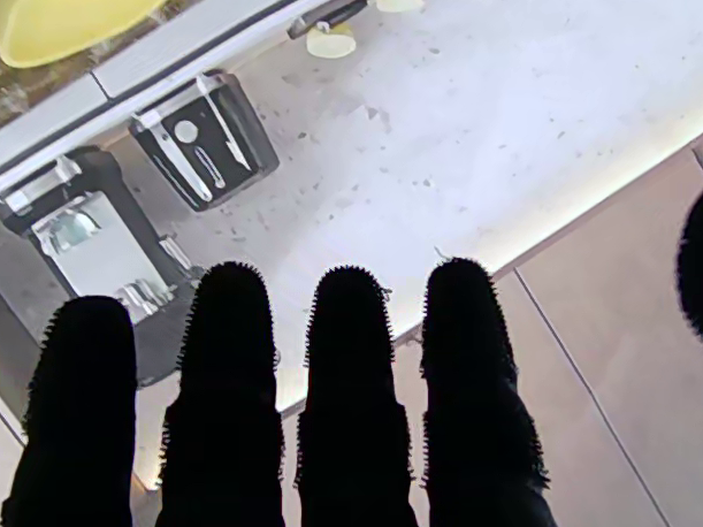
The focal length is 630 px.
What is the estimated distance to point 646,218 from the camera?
658mm

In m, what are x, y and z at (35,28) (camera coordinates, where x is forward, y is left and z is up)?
(0.286, 0.140, 0.104)

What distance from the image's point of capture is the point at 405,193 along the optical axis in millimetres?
636

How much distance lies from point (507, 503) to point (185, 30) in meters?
0.608

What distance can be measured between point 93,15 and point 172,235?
0.324 m

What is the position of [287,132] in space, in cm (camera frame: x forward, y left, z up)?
(62.4, 6.2, 12.8)

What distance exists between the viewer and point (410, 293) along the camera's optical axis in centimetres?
63.8

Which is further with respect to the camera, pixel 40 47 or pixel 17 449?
pixel 17 449

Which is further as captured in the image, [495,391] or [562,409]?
[562,409]

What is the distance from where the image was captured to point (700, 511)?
667 millimetres

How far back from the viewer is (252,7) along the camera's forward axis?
0.615 m

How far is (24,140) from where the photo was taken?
1.914 feet

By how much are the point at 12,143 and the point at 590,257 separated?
1.875 feet

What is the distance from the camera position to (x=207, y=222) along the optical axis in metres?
0.618

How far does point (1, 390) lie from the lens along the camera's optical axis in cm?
58.3

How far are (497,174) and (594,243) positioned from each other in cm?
12.6

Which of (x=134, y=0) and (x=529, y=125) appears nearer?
(x=134, y=0)

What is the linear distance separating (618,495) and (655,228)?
288 millimetres

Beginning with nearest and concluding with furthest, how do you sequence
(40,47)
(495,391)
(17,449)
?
(495,391)
(40,47)
(17,449)

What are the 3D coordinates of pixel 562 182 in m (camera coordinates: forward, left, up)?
(0.650, -0.219, 0.084)

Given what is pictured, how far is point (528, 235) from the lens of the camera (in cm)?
64.6

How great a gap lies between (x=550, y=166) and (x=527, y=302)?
14.2 cm

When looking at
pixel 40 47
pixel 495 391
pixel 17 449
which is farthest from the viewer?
pixel 17 449
